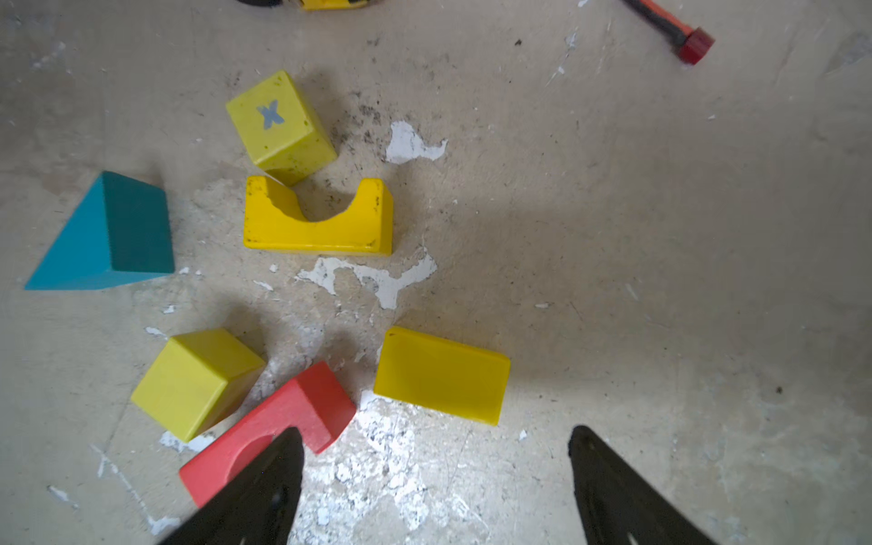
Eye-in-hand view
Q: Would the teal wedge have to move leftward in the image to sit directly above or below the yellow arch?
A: No.
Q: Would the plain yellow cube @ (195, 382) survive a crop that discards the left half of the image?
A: No.
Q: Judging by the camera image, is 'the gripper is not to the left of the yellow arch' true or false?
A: True.
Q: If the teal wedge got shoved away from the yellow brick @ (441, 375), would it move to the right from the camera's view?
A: No.
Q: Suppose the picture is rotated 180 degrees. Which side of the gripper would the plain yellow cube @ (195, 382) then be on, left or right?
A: Right.
